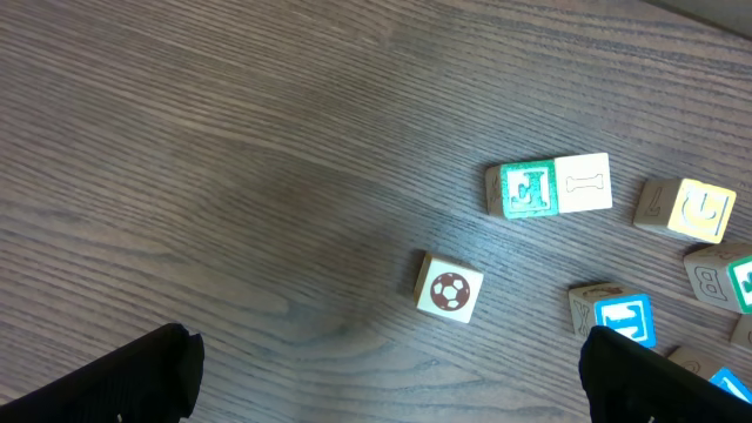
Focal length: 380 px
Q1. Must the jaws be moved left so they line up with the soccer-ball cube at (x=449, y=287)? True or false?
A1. False

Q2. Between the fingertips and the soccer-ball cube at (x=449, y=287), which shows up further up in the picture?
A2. In the picture, the soccer-ball cube at (x=449, y=287) appears further up.

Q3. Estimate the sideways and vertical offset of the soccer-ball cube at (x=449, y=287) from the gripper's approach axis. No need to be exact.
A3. It's 4 centimetres right and 6 centimetres down in the gripper's frame.

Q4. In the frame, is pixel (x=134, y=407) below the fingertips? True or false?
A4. True.

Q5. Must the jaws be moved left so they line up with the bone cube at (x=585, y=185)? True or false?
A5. False

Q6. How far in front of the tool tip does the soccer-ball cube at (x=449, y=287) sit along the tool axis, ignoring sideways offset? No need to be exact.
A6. 10 centimetres ahead.

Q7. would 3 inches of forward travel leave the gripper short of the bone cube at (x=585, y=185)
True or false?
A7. True

